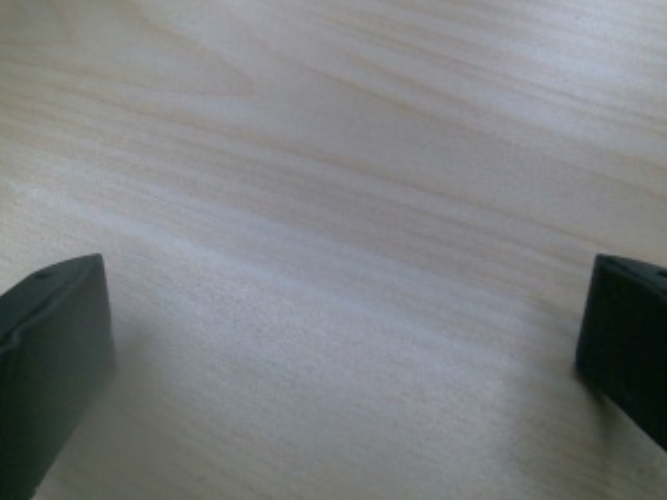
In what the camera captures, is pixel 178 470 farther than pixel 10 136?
No

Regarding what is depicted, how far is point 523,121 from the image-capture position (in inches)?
5.00

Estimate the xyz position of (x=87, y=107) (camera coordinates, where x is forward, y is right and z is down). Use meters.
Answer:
(0.122, -0.065, -0.038)

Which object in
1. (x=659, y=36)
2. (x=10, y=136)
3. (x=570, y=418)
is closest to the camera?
(x=570, y=418)

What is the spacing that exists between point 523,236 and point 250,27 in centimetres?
9.4

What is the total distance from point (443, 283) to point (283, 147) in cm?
5.1

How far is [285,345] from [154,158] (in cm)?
5.7

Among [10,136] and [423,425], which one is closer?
[423,425]

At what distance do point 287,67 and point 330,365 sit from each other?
82mm

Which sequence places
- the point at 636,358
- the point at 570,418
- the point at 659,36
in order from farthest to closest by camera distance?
the point at 659,36 > the point at 570,418 > the point at 636,358

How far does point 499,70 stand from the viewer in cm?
13.4

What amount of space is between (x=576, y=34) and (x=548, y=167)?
4.9 cm

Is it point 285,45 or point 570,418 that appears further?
point 285,45

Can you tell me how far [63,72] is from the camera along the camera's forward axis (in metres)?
0.13

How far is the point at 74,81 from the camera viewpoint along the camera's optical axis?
126mm

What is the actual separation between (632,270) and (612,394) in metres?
0.02

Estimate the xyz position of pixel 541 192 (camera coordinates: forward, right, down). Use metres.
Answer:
(0.118, 0.049, -0.014)

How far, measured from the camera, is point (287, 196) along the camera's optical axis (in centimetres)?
11.4

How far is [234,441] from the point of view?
91 millimetres

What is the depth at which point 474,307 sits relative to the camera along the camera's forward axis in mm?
105

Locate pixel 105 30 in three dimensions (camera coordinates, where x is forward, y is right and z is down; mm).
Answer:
(135, -66, -64)

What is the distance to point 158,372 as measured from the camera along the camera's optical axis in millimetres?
95

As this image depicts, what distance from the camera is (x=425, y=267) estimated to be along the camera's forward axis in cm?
10.8
